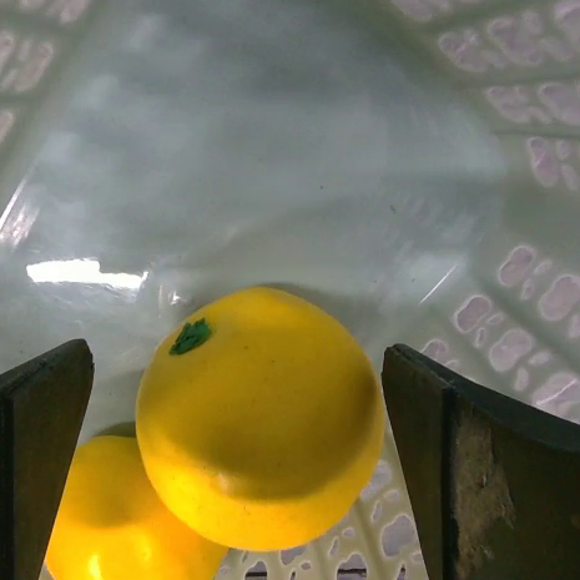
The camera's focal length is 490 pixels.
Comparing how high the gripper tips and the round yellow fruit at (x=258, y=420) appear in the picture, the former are higher.
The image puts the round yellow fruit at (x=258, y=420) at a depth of 0.13 metres.
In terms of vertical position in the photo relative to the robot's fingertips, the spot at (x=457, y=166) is further up.
